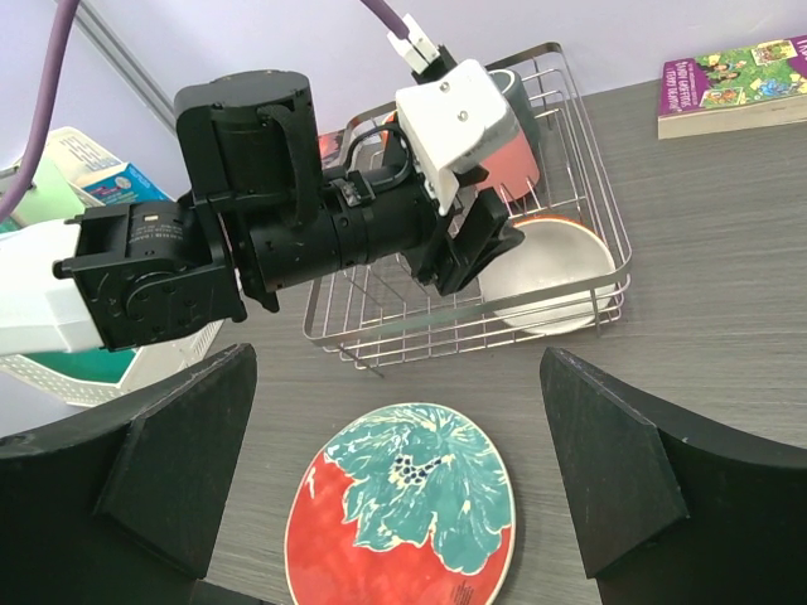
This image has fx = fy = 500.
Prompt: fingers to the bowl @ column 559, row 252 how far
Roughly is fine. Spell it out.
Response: three hundred thirty-one millimetres

